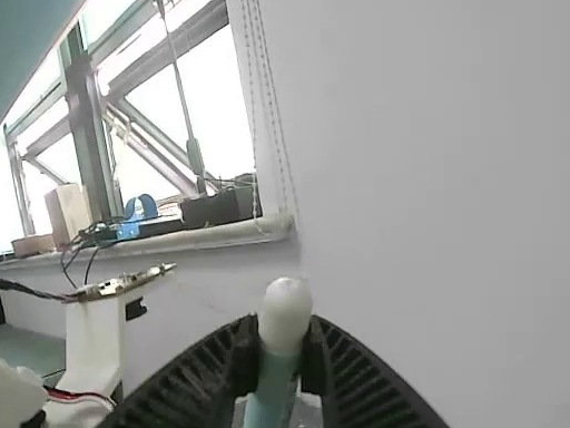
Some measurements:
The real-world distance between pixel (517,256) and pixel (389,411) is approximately 16 inches.
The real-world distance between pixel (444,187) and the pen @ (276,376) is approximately 16 inches.
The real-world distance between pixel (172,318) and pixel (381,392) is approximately 34 inches.
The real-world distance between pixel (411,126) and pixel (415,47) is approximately 3 inches.
